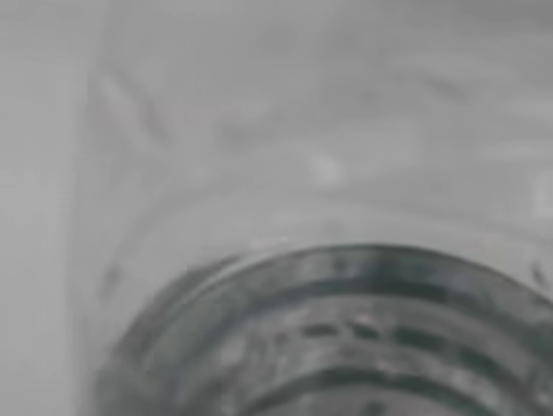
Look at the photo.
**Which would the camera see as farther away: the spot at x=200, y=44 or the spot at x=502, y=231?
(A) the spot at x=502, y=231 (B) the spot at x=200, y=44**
B

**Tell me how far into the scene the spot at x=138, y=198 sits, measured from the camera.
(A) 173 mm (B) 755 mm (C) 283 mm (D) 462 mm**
C

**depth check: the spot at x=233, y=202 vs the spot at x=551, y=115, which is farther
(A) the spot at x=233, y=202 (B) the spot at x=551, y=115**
B

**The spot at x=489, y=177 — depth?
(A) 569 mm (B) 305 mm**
B

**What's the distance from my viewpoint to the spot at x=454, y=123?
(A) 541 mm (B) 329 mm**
B

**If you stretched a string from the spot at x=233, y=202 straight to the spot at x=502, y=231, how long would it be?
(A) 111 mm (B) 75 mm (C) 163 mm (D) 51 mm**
B

